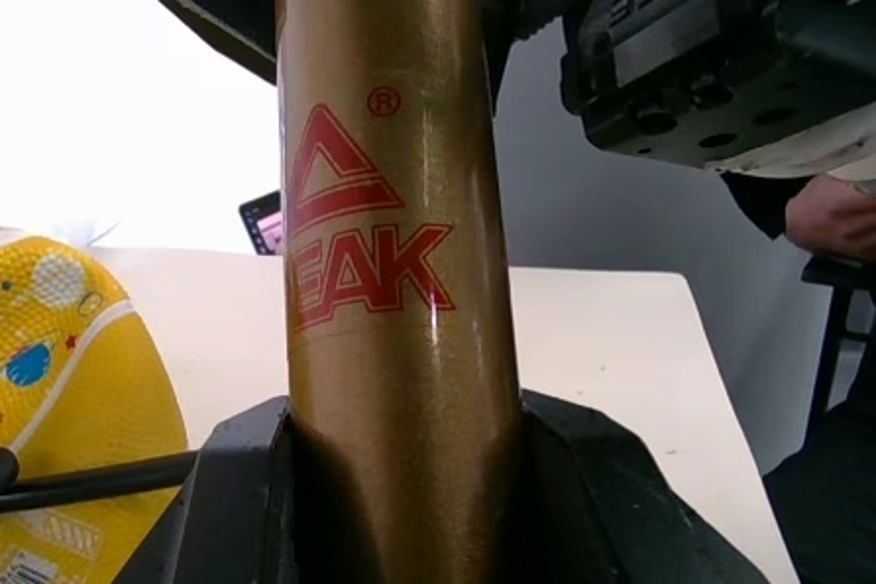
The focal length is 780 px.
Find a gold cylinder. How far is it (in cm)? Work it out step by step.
Location: (397, 282)
Opposite edges: (290, 345), (512, 336)
Span in the image = √((512 − 290)² + (345 − 336)²) = 222 px
True span ≈ 2.5 cm
Distance = focal length × true span / span in the image = 780 × 2.5 / 222 = 8.8 cm
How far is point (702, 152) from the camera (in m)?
0.132
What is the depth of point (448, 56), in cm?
9.0
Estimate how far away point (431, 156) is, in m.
0.086
